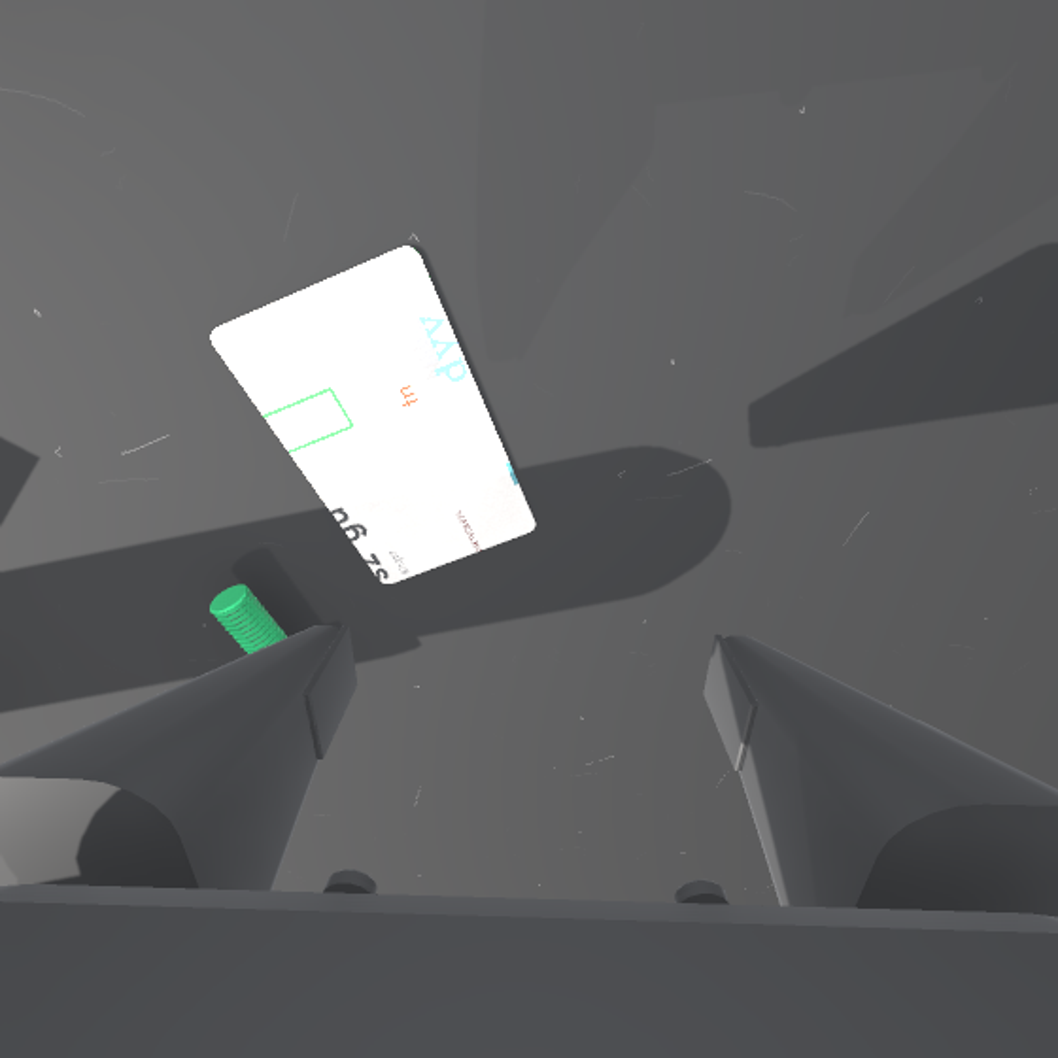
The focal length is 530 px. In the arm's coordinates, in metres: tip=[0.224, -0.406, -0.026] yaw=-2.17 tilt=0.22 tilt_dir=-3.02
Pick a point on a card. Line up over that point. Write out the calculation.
Card: pixel (380, 414)
Where the gripper would land: (503, 498)
Gap right in the image ≈ -0.032 m
Gap up in the image ≈ 0.028 m
Image right, in the arm's axes = (cos(yaw), sin(yaw)) = (cos(-2.17), sin(-2.17)) = (-0.564, -0.826)
Image up, in the arm's axes = (-sin(yaw), cos(yaw)) = (0.826, -0.564)
Move = gap right · image right + gap up · image up = -0.032 · (-0.564, -0.826) + 0.028 · (0.826, -0.564) = (0.041, 0.011) m
Target = tip + move = (0.224, -0.406) + (0.041, 0.011) = (0.265, -0.395) m
Distance to move = √(0.041² + 0.011²) = 0.042 m
Lined up before moving (within 0.02 m)? 0.042 ≥ 0.02, so no
